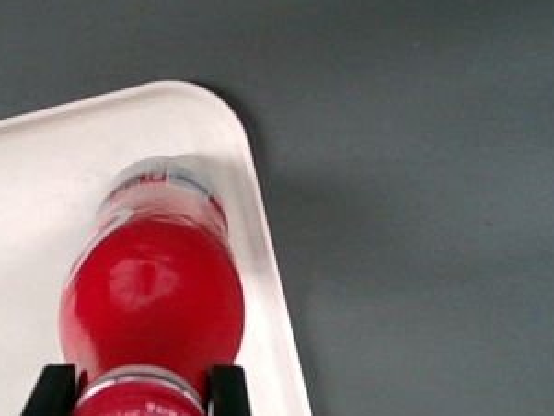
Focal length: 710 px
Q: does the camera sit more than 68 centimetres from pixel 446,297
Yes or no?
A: no
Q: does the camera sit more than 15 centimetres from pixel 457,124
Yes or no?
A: yes
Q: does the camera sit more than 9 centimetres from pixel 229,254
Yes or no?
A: yes
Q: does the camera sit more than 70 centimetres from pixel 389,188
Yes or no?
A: no
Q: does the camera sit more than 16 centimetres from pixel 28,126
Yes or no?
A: yes
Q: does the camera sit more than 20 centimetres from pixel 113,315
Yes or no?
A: no
